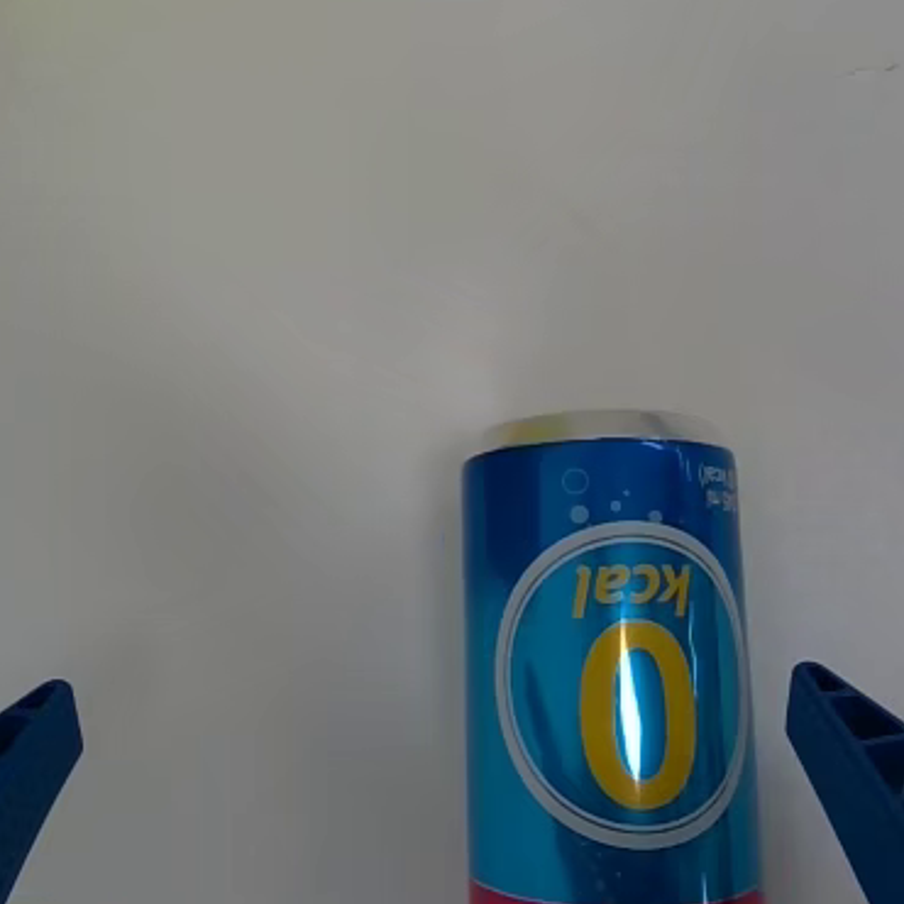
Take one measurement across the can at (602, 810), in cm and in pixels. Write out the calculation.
Actual size ≈ 4.9 cm
Opposite edges: (469, 815), (755, 805)
Size in pixels = √((755 − 469)² + (815 − 805)²) = 286 px
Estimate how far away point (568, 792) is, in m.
0.154
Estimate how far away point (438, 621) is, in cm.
21.1
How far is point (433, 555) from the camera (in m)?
0.214
